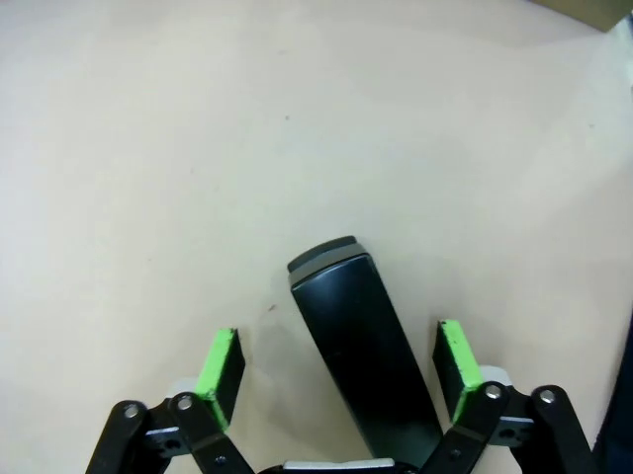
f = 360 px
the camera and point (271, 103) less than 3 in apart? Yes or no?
no

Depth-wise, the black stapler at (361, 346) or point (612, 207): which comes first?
the black stapler at (361, 346)

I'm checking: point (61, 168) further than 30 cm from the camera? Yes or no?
no

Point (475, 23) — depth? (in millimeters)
162 mm

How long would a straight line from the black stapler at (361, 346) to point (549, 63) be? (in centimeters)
18.7 cm

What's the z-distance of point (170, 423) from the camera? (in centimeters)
8.9 cm

